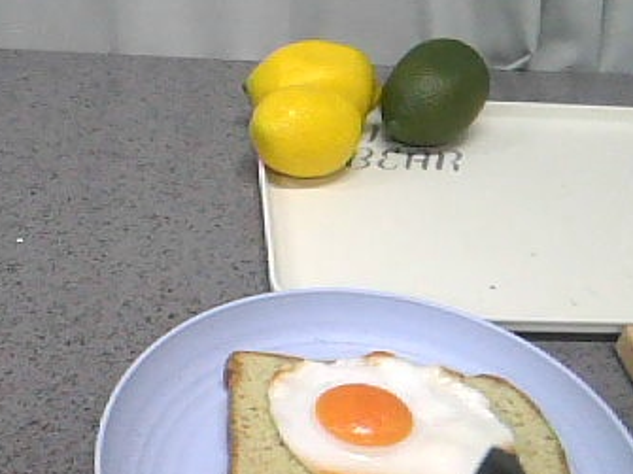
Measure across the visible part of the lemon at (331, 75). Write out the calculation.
True span: about 8.3 cm
Opposite edges: (253, 69), (377, 80)
Span in pixels = sqrt((377 - 253)^2 + (80 - 69)^2) = 124 px
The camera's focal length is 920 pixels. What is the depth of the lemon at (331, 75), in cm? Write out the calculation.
Distance = focal length * true span / span in pixels = 920 * 8.3 / 124 = 61.6 cm
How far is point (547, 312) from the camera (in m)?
0.507
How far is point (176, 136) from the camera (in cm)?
64.7
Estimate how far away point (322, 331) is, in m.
0.455
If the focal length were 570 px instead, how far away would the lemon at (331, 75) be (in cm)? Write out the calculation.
Distance = focal length * true span / span in pixels = 570 * 8.3 / 124 = 38.2 cm
